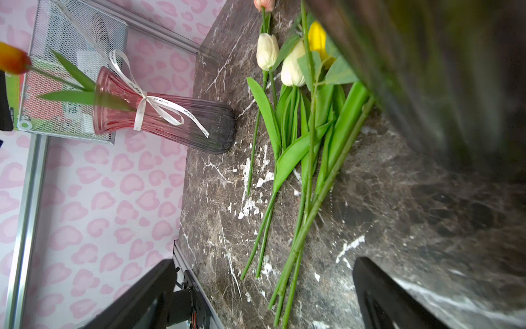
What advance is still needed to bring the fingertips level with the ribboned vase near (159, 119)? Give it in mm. 244mm
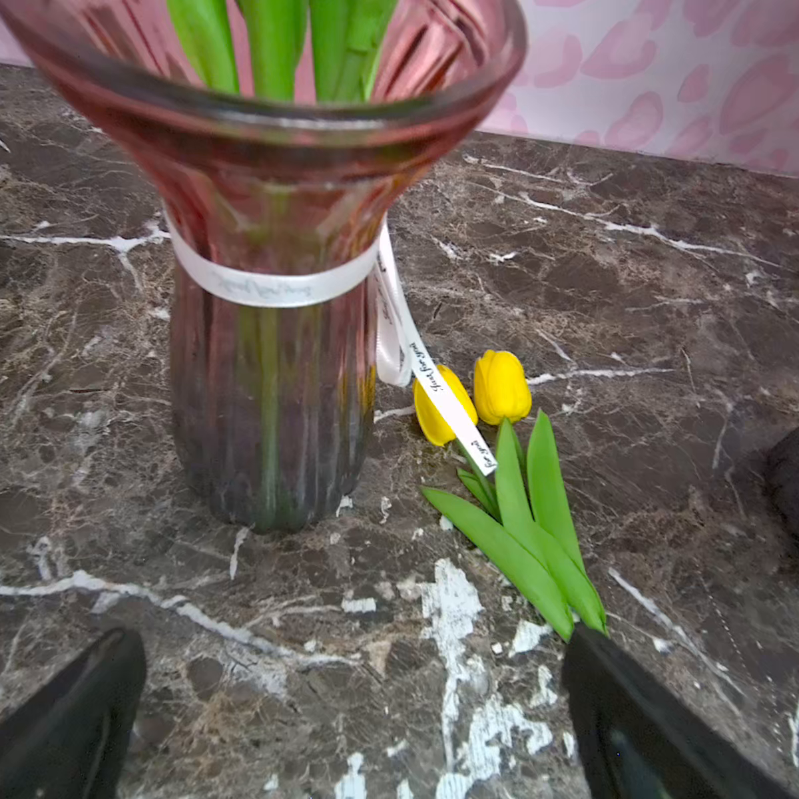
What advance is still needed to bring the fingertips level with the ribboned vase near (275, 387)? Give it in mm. 68mm
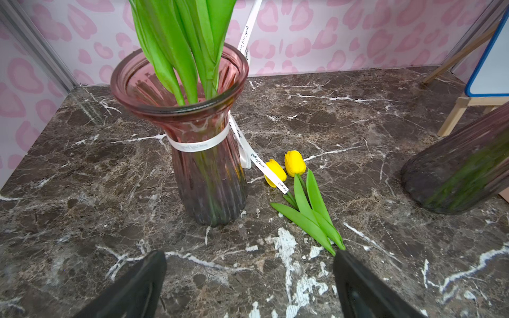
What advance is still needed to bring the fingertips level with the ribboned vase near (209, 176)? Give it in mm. 96mm
